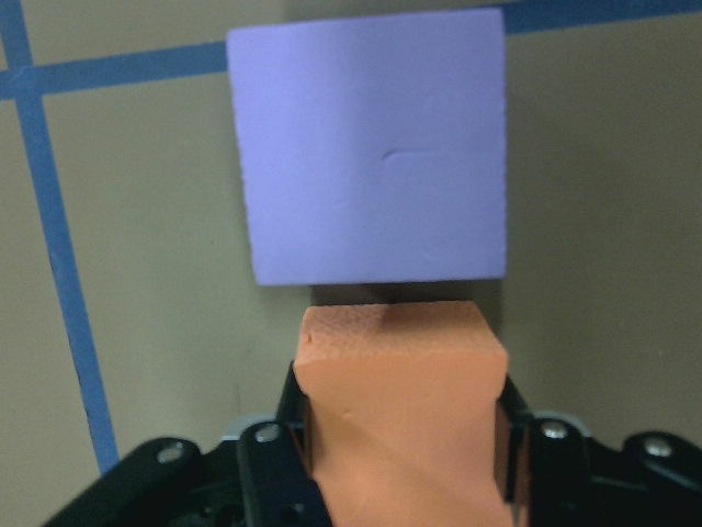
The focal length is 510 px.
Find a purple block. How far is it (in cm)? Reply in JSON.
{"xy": [369, 118], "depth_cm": 11.6}
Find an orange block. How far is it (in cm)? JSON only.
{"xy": [400, 379], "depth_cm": 13.4}
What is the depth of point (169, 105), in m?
0.18
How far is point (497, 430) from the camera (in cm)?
13.1
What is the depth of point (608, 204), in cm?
17.4
